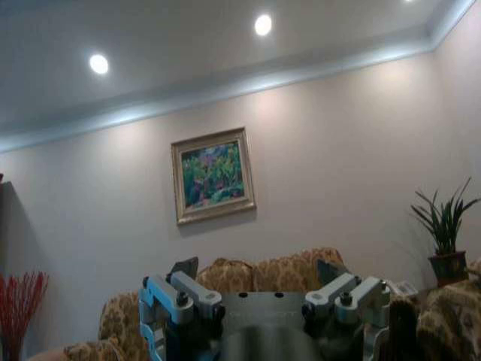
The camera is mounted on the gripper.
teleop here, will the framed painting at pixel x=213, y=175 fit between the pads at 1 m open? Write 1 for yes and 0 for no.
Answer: 1
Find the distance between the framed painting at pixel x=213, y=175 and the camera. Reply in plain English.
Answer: The framed painting at pixel x=213, y=175 lies at roughly 2454 mm from the camera.
